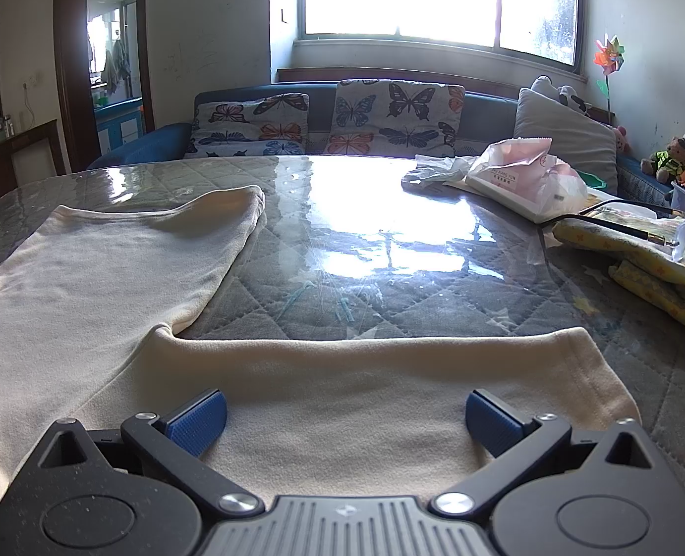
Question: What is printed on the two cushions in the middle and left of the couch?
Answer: They are printed with butterflies in several colours.

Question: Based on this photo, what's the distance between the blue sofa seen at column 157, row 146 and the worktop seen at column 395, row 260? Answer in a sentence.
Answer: From the blue sofa seen at column 157, row 146 to the worktop seen at column 395, row 260 it is 1656 mm.

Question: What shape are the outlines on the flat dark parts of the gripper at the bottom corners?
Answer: Round, like circles or ovals

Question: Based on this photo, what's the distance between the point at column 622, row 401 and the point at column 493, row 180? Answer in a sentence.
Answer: The distance from the point at column 622, row 401 to the point at column 493, row 180 is 298 mm.

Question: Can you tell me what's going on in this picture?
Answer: A gripper with blue pads is held over a cream-coloured piece of clothing or cloth spread on a shiny covered table, with a sofa and a bright window behind.

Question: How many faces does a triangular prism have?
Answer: A triangular prism has five faces: two triangles and three four-sided faces.

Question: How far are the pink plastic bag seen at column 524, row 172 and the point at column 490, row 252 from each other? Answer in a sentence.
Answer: The Euclidean distance from the pink plastic bag seen at column 524, row 172 to the point at column 490, row 252 measures 120 mm.

